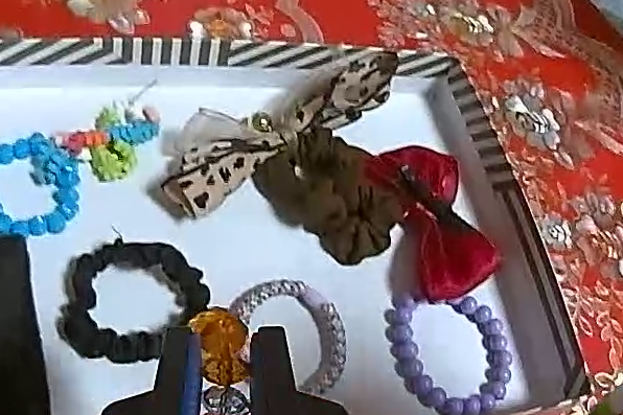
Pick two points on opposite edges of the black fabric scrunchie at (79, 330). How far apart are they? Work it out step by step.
Physical size ≈ 5.4 cm
Opposite edges: (132, 361), (139, 242)
Size in pixels = √((139 − 132)² + (361 − 242)²) = 119 px
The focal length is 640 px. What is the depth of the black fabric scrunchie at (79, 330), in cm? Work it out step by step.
Depth = focal length × physical size ÷ size in pixels = 640 × 5.4 ÷ 119 = 29.0 cm
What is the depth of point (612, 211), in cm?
37.7
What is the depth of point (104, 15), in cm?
41.6
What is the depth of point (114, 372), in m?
0.272
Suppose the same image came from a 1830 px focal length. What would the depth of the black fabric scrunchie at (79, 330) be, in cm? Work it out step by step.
Depth = focal length × physical size ÷ size in pixels = 1830 × 5.4 ÷ 119 = 83.0 cm
